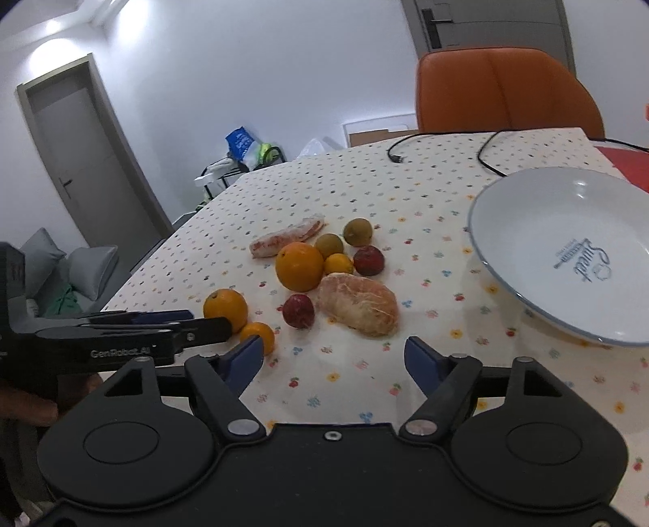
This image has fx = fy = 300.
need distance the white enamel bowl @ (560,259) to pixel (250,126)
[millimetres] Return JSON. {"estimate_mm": 2082}
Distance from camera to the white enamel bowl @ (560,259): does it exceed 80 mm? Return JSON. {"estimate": true}
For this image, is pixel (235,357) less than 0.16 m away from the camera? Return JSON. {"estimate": true}
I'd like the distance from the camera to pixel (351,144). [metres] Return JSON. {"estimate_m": 1.700}
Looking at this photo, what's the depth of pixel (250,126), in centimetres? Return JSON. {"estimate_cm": 187.2}
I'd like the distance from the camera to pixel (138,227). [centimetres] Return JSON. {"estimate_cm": 238.1}
